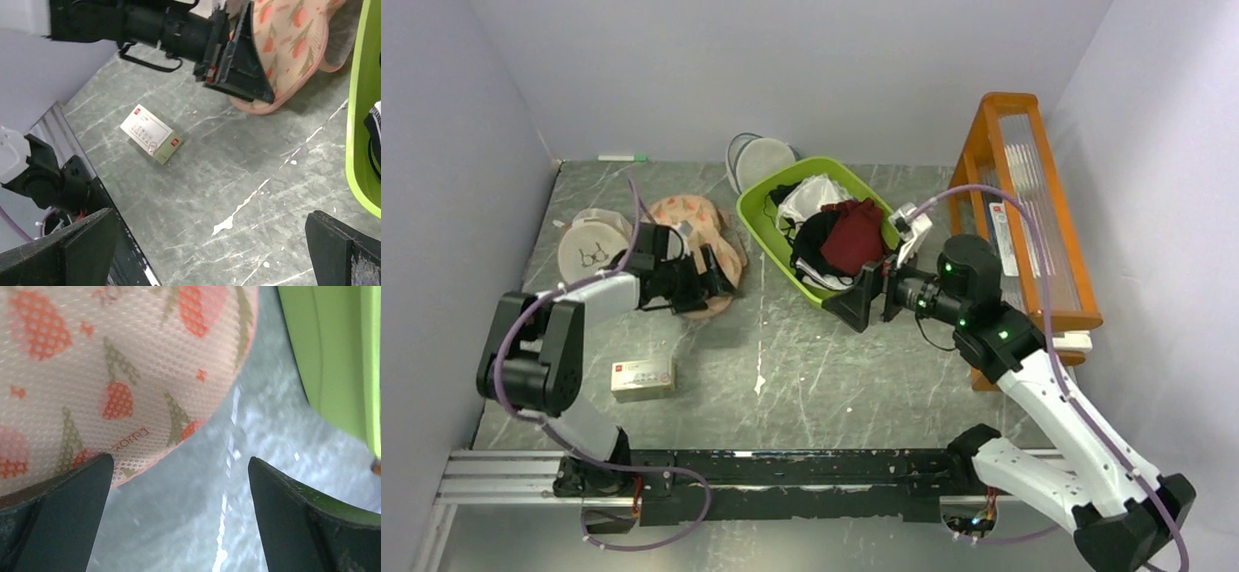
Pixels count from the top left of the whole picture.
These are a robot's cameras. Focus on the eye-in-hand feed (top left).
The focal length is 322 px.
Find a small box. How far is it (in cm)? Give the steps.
Location: (153, 134)
Edge pixels: (140, 147), (161, 121)
Size in the image = sqrt((161 - 140)**2 + (147 - 121)**2) = 33 px
Physical size ~ 5.5 cm
Distance = focal length * physical size / size in the image = 322 * 5.5 / 33 = 53.7 cm
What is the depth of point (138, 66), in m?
0.672
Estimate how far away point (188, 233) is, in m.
0.470
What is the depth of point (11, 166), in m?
0.436
